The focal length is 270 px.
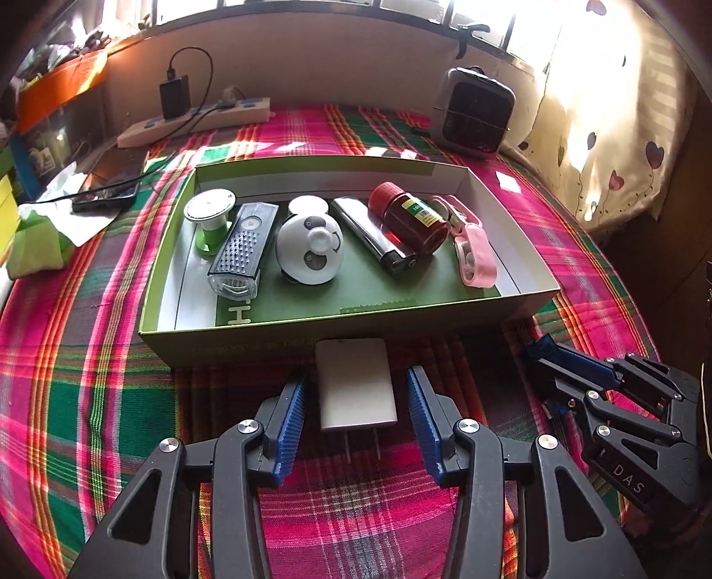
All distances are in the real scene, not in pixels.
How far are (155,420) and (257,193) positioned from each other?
17.8cm

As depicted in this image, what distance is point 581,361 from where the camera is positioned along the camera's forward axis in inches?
5.08

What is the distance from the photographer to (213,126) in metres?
0.300

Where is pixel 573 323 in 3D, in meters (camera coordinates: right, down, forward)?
(0.189, 0.017, 0.182)

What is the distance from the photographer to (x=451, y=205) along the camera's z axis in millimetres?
217

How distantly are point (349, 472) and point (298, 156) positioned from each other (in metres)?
0.209

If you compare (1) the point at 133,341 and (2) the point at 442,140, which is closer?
(1) the point at 133,341

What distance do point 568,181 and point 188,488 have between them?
69.3 cm

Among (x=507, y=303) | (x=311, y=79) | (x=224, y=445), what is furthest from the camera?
(x=311, y=79)

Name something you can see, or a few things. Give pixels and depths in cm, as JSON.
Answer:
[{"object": "shallow green cardboard box", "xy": [511, 298], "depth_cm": 13.5}, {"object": "white plug adapter", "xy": [356, 390], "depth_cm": 11.1}, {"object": "white panda-faced gadget", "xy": [310, 249], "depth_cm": 15.1}, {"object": "red-capped brown bottle", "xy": [411, 218], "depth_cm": 17.1}]

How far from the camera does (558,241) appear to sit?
259 millimetres

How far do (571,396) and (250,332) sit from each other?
164 mm

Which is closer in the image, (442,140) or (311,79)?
(442,140)

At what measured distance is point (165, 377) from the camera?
4.50 inches

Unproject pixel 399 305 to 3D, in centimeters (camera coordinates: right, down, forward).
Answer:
(2.6, 0.1, 16.2)

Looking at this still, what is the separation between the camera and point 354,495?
0.329 feet

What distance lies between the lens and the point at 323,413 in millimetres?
105

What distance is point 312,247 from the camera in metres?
0.151
